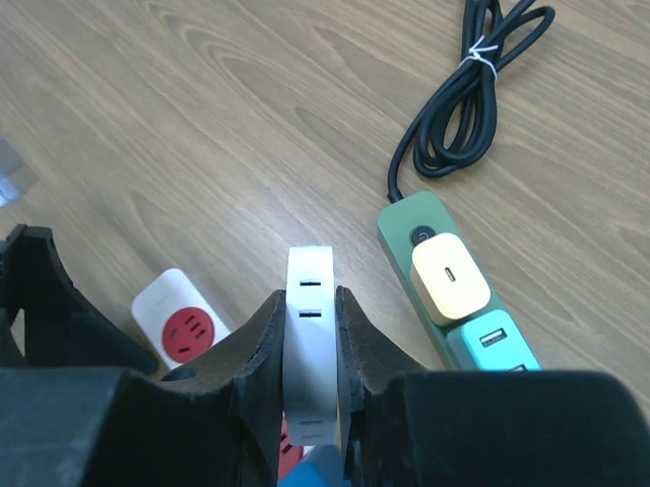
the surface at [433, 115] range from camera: 283 mm
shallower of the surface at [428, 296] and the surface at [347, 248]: the surface at [428, 296]
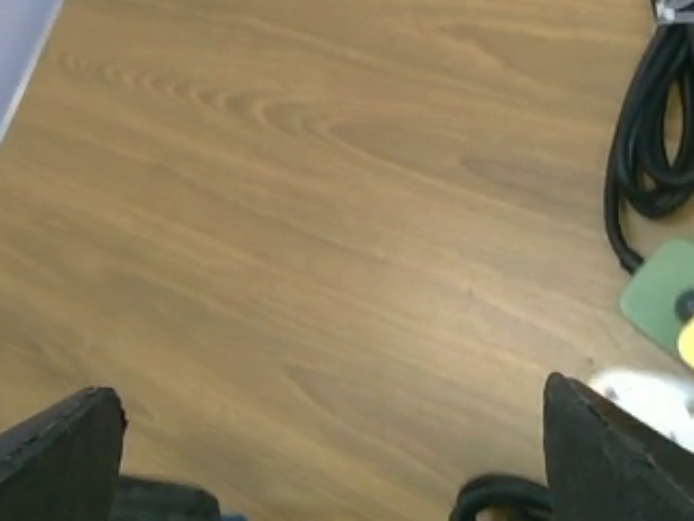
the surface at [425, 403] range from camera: 449 mm
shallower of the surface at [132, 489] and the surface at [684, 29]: the surface at [132, 489]
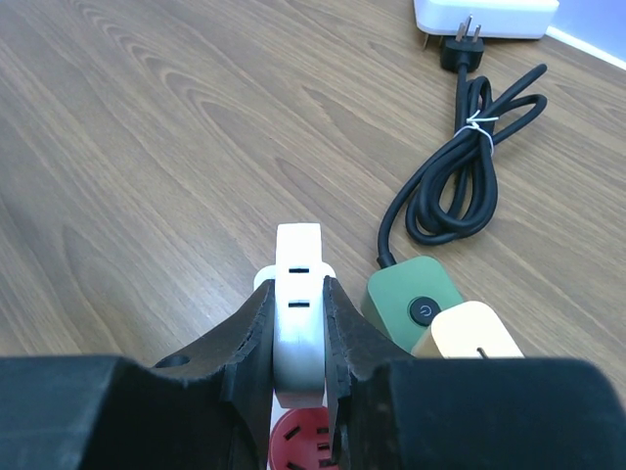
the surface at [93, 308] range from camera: 232 mm
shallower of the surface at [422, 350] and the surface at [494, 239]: the surface at [422, 350]
